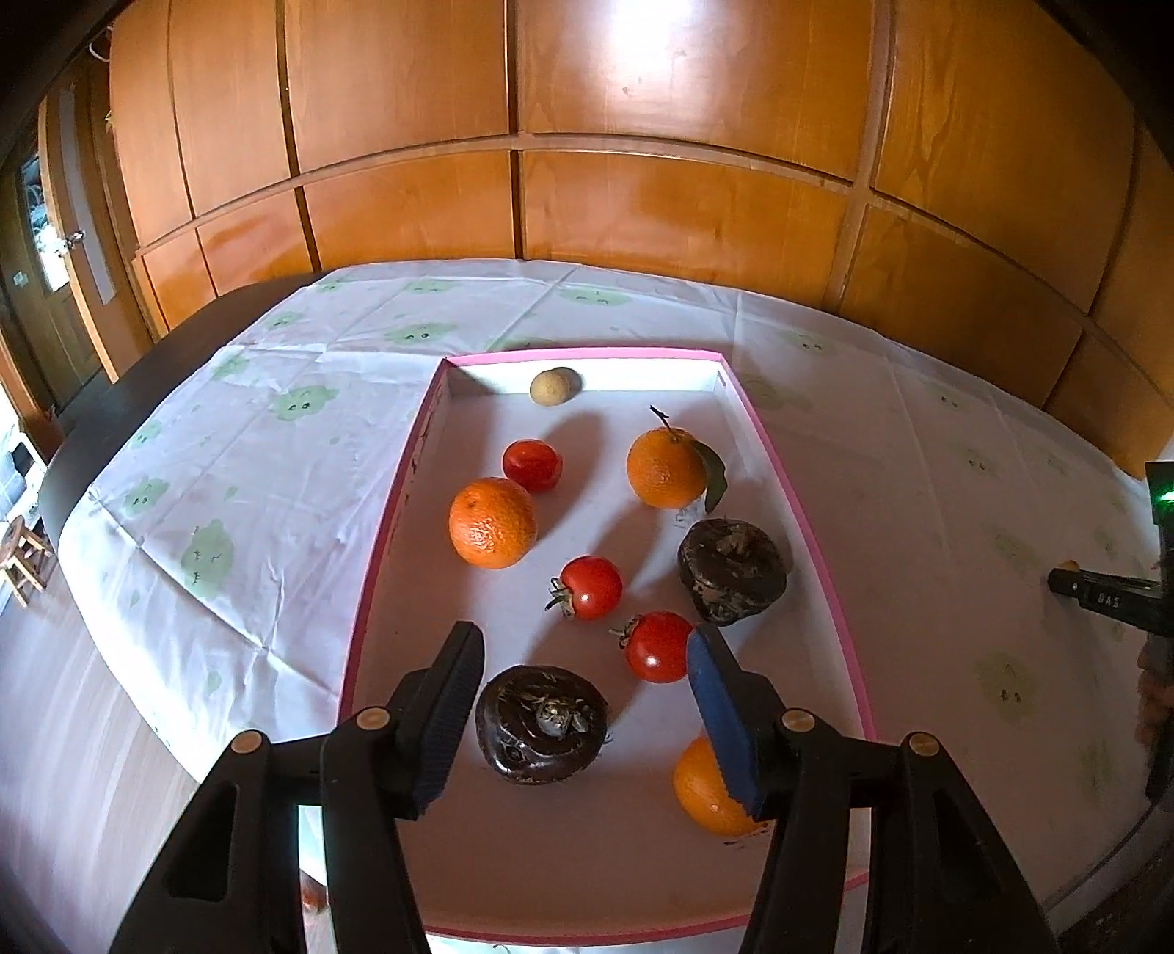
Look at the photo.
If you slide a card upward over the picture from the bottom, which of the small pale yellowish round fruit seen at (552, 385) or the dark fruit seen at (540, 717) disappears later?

the small pale yellowish round fruit

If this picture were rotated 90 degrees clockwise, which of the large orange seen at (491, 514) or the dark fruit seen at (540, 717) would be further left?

the dark fruit

